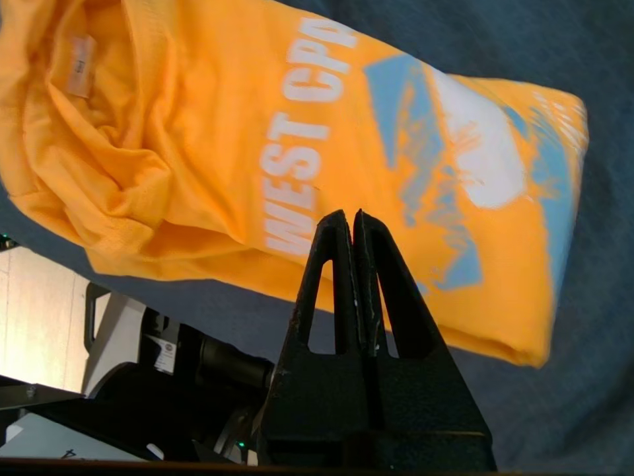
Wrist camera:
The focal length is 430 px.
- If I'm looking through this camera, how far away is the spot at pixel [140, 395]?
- About 0.499 meters.
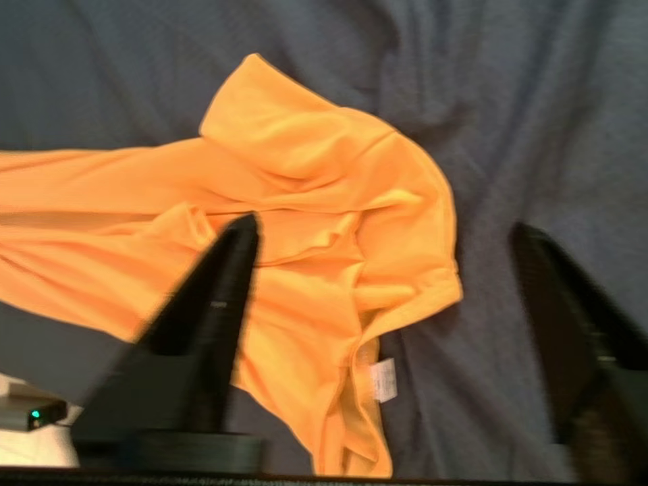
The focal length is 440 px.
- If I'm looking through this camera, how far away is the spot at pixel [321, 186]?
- About 0.286 meters.
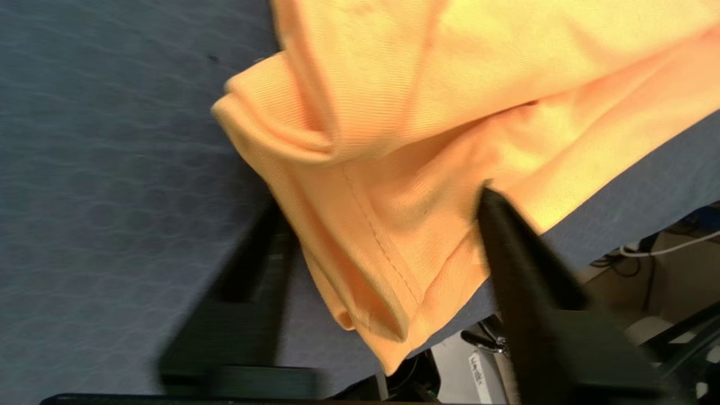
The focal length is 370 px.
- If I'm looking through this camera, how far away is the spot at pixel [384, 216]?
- About 0.107 meters.
